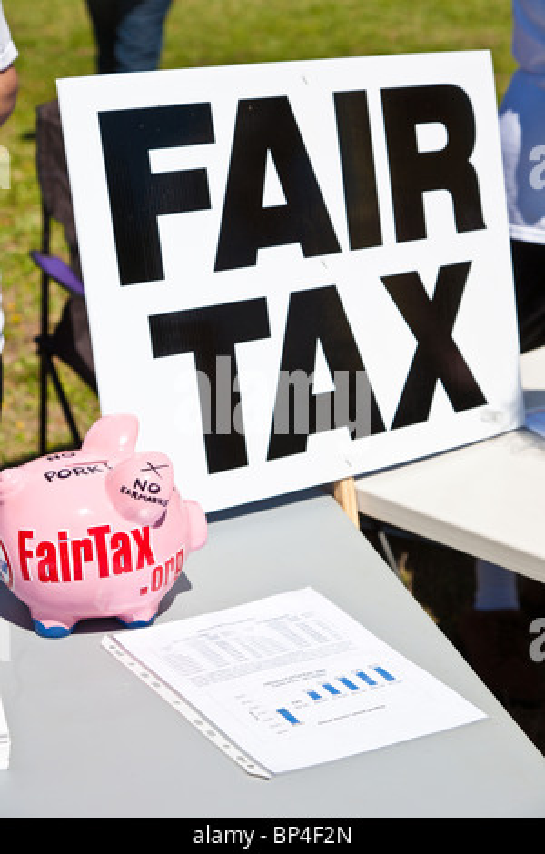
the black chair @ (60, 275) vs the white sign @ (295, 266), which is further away black chair
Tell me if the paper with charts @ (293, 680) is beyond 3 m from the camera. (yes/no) No
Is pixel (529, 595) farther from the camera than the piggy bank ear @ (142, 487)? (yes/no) Yes
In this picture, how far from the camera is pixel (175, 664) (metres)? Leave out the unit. 1.905
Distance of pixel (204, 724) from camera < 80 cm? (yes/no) No
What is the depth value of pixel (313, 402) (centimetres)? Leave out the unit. 227.4
